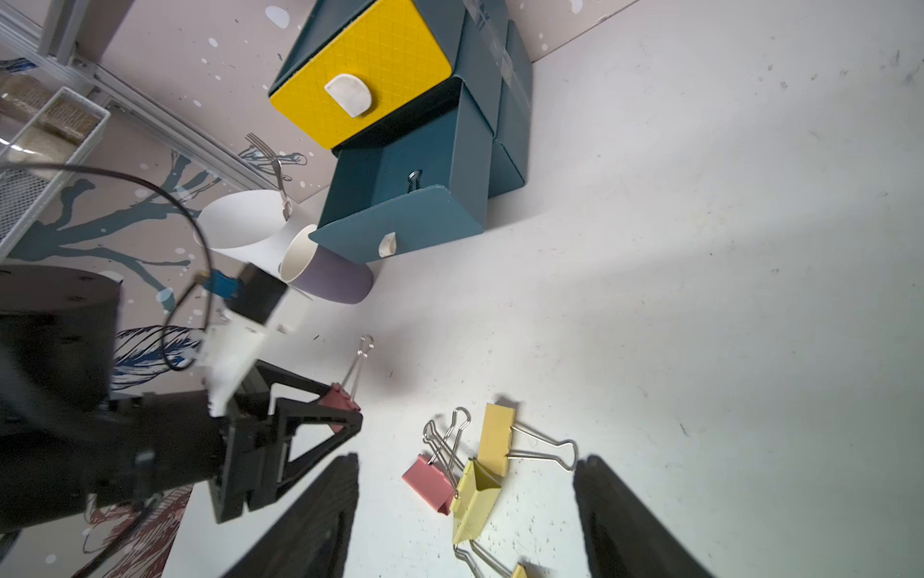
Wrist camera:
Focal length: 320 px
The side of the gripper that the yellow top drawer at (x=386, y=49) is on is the left.
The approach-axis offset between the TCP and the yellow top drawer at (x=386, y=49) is 0.256 meters.
